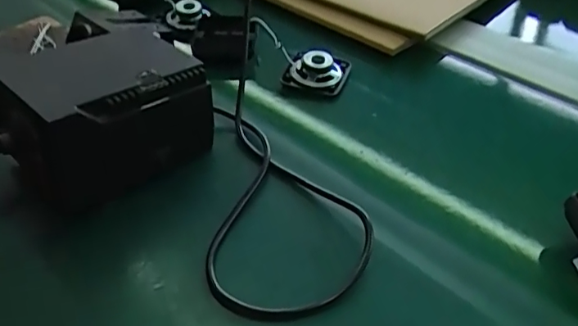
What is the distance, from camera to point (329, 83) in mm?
561

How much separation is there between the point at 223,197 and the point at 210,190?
0.02 metres

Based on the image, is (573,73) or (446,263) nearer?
(446,263)

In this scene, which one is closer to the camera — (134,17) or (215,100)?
(215,100)

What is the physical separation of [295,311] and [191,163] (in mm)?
176

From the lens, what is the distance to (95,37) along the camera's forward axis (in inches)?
18.39

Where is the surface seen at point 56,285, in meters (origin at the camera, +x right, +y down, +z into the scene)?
(-0.210, 0.111, 0.474)

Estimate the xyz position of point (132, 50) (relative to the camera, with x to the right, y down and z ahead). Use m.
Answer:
(-0.148, -0.106, 0.493)

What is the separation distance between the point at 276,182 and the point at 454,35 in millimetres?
323

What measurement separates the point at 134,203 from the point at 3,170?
108 millimetres

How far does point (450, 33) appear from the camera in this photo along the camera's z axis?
24.73 inches

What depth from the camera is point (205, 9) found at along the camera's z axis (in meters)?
0.70

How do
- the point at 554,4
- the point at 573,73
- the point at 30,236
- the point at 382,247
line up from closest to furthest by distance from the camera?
1. the point at 382,247
2. the point at 30,236
3. the point at 573,73
4. the point at 554,4

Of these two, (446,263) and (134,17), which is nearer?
(446,263)

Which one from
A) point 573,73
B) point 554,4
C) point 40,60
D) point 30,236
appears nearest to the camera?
point 30,236

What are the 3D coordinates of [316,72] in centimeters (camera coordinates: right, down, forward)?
(2.9, -9.7, 56.2)

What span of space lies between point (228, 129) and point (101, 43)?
13.6 centimetres

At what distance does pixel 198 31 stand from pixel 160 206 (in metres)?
0.25

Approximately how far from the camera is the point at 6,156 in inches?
16.39

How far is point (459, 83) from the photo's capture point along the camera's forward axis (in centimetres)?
56.9

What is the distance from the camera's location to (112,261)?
0.47 m

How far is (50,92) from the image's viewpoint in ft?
1.90

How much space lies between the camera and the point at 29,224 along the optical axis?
1.472ft
